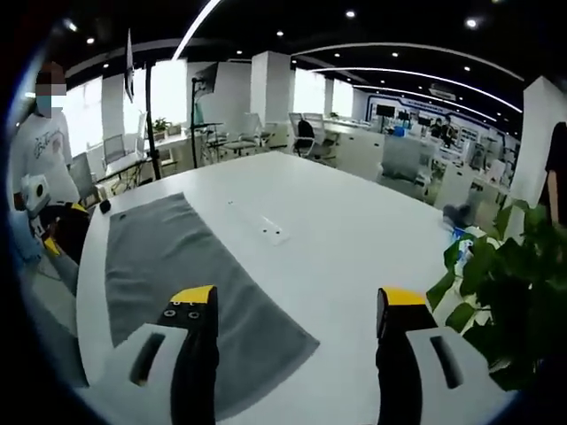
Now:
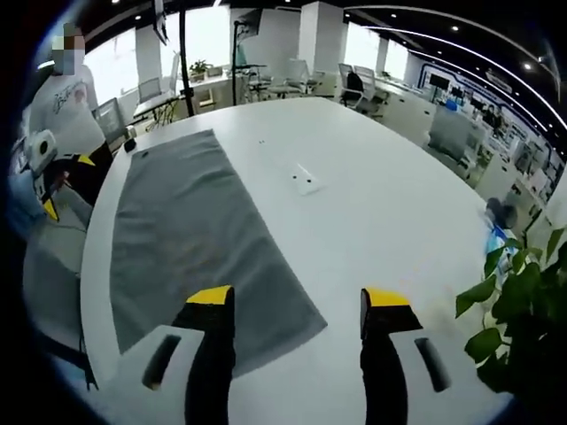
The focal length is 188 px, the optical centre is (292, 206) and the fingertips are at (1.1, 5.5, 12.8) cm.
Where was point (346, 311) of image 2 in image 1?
[335, 329]
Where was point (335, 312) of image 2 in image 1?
[326, 333]
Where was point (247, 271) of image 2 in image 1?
[240, 316]
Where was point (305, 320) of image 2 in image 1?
[299, 343]
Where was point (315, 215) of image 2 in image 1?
[289, 260]
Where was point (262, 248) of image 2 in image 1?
[250, 294]
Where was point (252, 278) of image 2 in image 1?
[247, 320]
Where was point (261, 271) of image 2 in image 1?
[253, 314]
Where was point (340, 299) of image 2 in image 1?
[328, 321]
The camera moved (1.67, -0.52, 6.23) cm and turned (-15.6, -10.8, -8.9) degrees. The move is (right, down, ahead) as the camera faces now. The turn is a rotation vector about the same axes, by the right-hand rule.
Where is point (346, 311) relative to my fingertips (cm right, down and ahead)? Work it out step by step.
Match in image 1: (335, 329)
Lens distortion: too large to triangulate
Estimated depth ≈ 22.5 cm
Right of the camera ≈ 7.7 cm
Down from the camera ≈ 14.7 cm
Offset = (right, down, depth) - fingertips = (7.7, 14.7, 22.5) - (1.1, 5.5, 12.8) = (6.6, 9.2, 9.7) cm
Between the fingers? no
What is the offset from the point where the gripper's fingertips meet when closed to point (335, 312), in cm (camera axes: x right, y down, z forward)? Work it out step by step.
Match in image 1: (326, 333)
Lens distortion: too large to triangulate
Estimated depth ≈ 22.5 cm
Right of the camera ≈ 6.0 cm
Down from the camera ≈ 14.6 cm
Offset = (right, down, depth) - fingertips = (6.0, 14.6, 22.5) - (1.1, 5.5, 12.8) = (4.9, 9.1, 9.7) cm
Between the fingers? no
